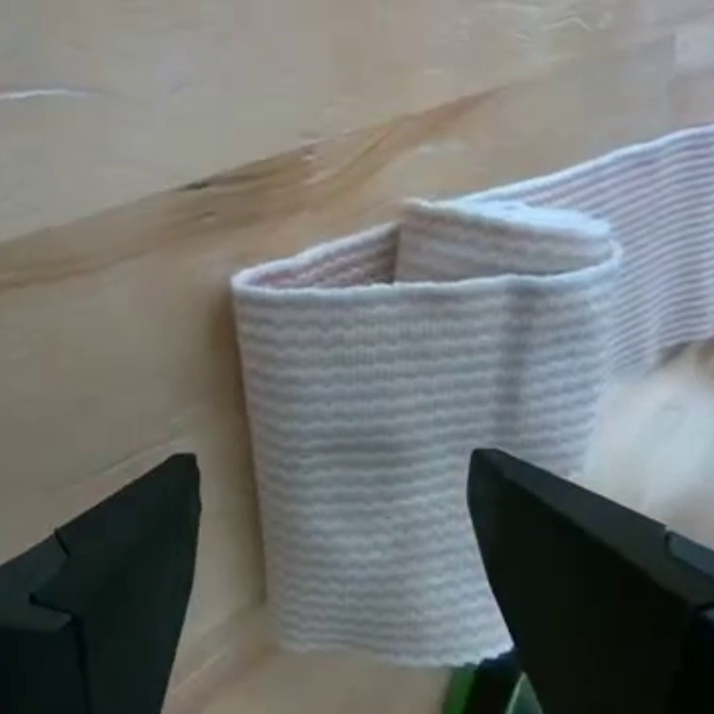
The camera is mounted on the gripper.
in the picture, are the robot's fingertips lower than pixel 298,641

no

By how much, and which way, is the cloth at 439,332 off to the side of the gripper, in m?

right by 0.021

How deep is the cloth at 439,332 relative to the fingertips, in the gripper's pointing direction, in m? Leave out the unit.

0.018

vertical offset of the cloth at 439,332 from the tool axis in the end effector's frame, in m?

up by 0.020

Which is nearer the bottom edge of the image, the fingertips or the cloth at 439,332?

the fingertips

